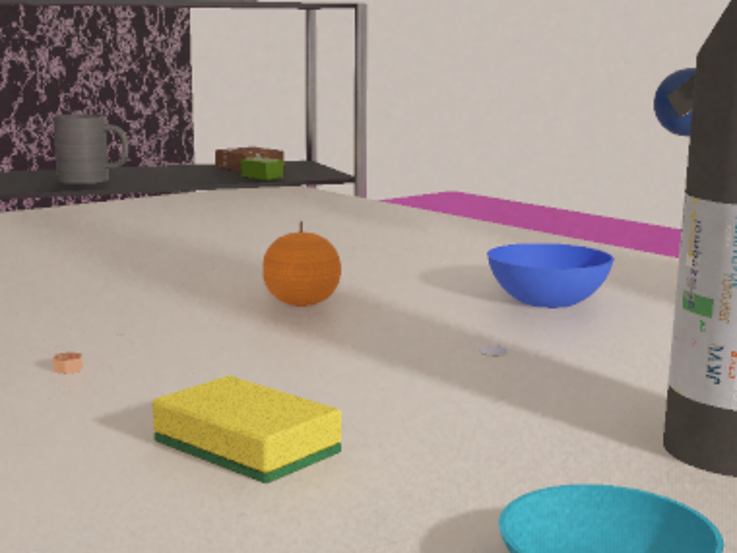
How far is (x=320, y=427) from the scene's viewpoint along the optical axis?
62.6 cm

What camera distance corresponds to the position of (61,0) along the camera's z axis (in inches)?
59.74

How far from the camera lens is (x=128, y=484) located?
59.8 cm

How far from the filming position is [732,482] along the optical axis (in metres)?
0.608

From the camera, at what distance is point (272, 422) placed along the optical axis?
61.8 centimetres

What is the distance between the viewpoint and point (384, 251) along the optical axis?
4.007ft

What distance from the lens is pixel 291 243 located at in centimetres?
95.4
